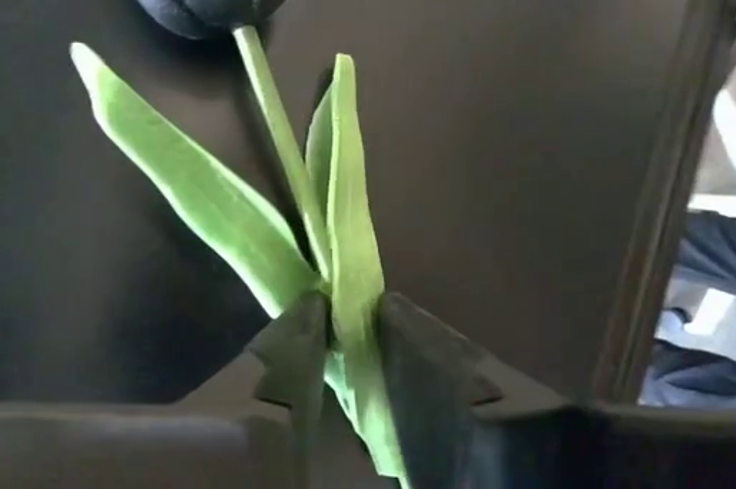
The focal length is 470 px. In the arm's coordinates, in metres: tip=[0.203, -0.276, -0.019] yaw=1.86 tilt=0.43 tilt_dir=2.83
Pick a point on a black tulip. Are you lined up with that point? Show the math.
Black tulip: at (279, 132)
Where the gripper would land: (355, 316)
Error right in the picture ≈ -0.019 m
Error up in the picture ≈ 0.042 m
Picture right, in the arm's axes = (cos(yaw), sin(yaw)) = (cos(1.86), sin(1.86)) = (-0.285, 0.958)
Picture up, in the arm's axes = (-sin(yaw), cos(yaw)) = (-0.958, -0.285)
Move = error right * picture right + error up * picture up = -0.019 * (-0.285, 0.958) + 0.042 * (-0.958, -0.285) = (-0.035, -0.030) m
Target = tip + move = (0.203, -0.276) + (-0.035, -0.030) = (0.168, -0.306) m
Distance to move = sqrt((-0.035)^2 + (-0.030)^2) = 0.046 m
Lined up (within 0.02 m)? 0.046 >= 0.02, so no
